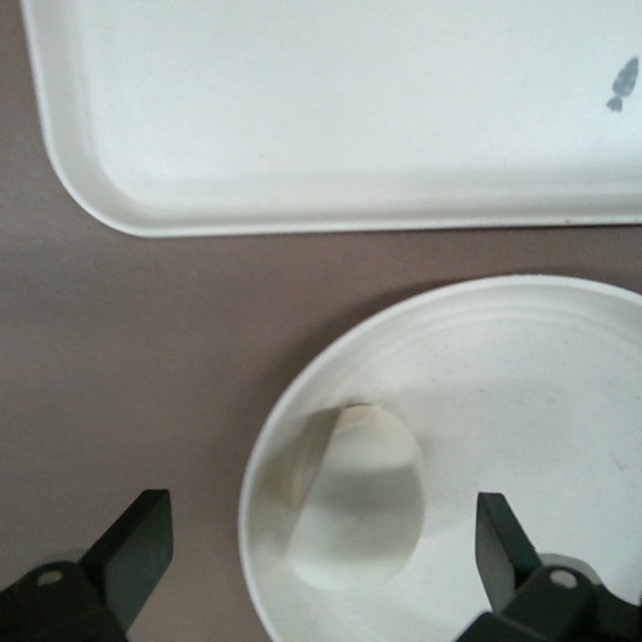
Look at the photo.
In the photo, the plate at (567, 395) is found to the right of the gripper.
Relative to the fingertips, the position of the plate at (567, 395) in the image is higher.
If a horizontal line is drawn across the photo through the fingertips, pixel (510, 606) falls below it.
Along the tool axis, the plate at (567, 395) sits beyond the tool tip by 3.7cm.
